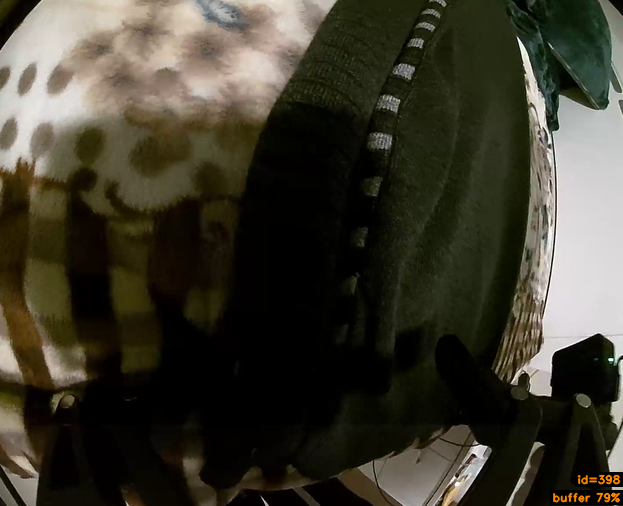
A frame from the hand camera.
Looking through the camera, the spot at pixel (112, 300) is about 0.070 m away.
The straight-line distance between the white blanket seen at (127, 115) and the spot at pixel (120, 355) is 0.080 m.
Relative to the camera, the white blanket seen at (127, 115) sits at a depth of 0.062 m.
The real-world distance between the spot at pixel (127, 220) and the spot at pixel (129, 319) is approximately 0.033 m.
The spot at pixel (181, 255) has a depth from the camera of 0.081 m.
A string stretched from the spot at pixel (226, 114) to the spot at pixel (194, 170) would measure 0.023 m.
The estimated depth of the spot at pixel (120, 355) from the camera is 0.071 m.
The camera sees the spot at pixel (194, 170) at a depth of 0.078 m.
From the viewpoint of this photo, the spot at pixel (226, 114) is 0.081 m away.
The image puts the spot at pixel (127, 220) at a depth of 0.068 m.
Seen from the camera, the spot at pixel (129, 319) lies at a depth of 0.074 m.
